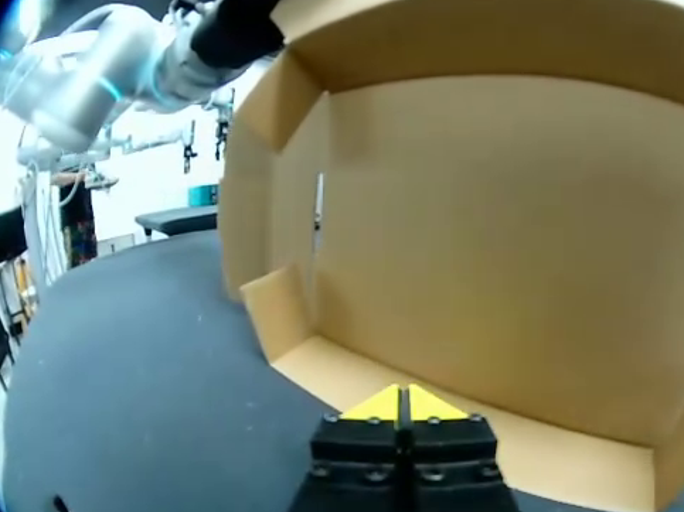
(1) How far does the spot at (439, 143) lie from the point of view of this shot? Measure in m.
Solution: Depth: 0.120 m.
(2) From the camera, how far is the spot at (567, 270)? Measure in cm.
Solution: I'd estimate 8.4 cm.
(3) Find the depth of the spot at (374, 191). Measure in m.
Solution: 0.145 m, roughly.
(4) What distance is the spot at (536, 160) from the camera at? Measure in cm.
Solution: The camera is 9.1 cm from the spot at (536, 160).
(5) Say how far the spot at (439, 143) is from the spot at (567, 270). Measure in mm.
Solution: approx 77 mm
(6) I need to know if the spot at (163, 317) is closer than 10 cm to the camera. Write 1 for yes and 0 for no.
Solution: 0
